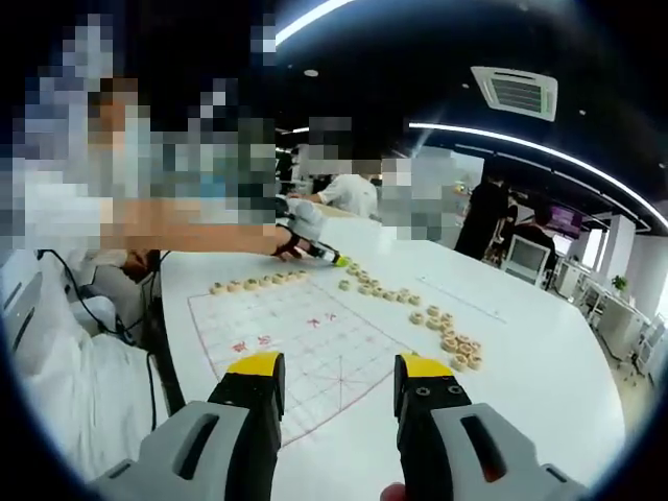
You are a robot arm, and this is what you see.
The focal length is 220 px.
- Compute the norm of the vector from the point at <494, 401> to the point at <508, 158>. Give it in inches. Roughly is fine.
- About 231 inches apart.
- Depth to the point at <374, 398>, please. Give it in inches. Roughly is fine.
- It's about 8 inches away.
- Camera distance of the point at <467, 186>? Give it in inches. Roughly is fine.
- The camera is 144 inches from the point at <467, 186>.
- how far away is the point at <269, 291> from the camera in this shot
Give it in inches. Roughly is fine.
- Somewhere near 15 inches.
- Assess if the point at <508, 158> is at a larger distance from the camera than the point at <494, 401>. Write 1 for yes and 0 for no.
- 1
